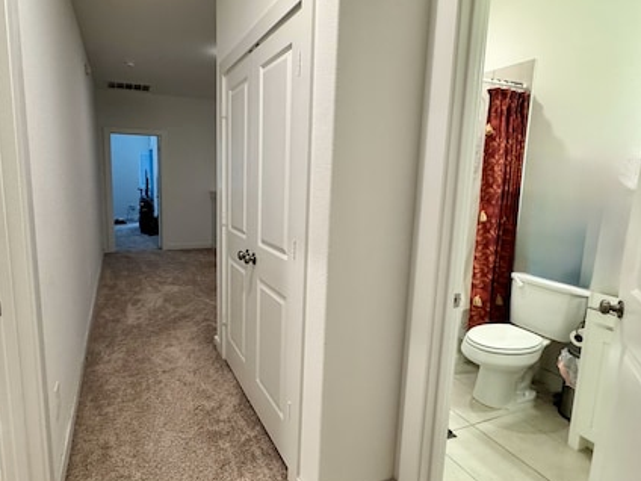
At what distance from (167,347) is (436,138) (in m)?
2.38

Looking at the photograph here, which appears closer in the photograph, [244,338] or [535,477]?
[535,477]

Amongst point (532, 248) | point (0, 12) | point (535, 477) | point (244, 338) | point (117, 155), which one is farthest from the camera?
point (117, 155)

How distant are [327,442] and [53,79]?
211 cm

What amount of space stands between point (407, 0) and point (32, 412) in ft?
5.96

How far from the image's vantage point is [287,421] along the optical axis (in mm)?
1666

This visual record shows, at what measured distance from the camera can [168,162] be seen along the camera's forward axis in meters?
5.96

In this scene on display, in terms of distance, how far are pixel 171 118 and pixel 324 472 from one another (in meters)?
5.74

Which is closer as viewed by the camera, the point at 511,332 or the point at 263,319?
the point at 263,319

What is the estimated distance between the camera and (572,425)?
82.1 inches

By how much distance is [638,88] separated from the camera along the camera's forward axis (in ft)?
6.98

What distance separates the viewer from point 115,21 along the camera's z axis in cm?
305

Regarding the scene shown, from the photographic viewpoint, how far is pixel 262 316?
1.95 metres

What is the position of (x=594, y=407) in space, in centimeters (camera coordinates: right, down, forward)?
(123, 76, 195)

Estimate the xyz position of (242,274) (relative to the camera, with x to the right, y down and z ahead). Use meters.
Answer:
(-0.46, 0.20, 2.23)

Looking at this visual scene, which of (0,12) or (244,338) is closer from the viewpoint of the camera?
(0,12)

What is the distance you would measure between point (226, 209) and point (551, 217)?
6.52 feet

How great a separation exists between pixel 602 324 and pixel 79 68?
12.9 ft

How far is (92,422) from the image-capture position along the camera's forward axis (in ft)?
6.25

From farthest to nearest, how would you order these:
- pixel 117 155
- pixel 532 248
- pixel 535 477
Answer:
pixel 117 155, pixel 532 248, pixel 535 477

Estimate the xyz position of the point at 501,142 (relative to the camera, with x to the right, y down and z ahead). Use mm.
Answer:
(1081, -596, 2531)

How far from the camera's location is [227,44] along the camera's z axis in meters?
2.25

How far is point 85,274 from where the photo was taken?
301cm
